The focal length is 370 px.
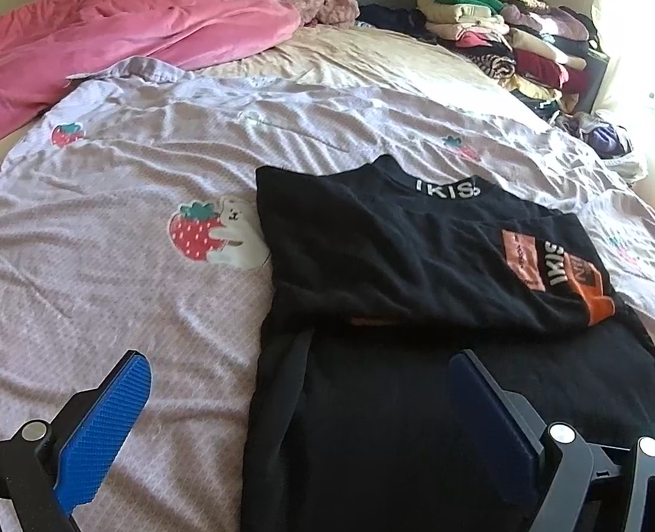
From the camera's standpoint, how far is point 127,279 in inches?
9.70

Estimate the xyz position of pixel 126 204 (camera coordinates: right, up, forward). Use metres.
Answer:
(-0.181, 0.056, 0.295)

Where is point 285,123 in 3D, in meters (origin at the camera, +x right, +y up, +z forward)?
(-0.051, 0.182, 0.442)

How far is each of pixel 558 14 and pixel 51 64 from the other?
7.296 ft

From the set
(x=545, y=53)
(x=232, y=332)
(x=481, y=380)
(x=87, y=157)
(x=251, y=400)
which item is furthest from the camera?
(x=545, y=53)

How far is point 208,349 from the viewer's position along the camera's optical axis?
0.213m

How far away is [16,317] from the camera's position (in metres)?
0.197

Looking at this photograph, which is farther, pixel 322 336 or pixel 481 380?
pixel 322 336

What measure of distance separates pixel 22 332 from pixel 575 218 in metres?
0.583

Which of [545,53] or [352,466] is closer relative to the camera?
[352,466]

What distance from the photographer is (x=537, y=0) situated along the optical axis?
1.326m

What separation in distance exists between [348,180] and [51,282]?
0.289 m

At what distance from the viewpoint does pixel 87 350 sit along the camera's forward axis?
7.83 inches

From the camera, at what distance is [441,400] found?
205 mm

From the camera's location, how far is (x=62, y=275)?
0.234 meters

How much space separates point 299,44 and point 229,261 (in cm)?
97.0

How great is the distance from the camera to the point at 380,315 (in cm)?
23.5

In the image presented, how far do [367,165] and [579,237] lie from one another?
0.904ft

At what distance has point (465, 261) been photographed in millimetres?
303

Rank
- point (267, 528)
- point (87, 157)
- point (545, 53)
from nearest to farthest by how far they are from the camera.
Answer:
point (267, 528) → point (87, 157) → point (545, 53)

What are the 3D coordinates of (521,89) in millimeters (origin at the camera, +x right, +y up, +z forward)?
(952, 835, 1448)

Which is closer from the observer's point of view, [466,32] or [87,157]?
[87,157]

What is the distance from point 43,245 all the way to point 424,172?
1.381ft
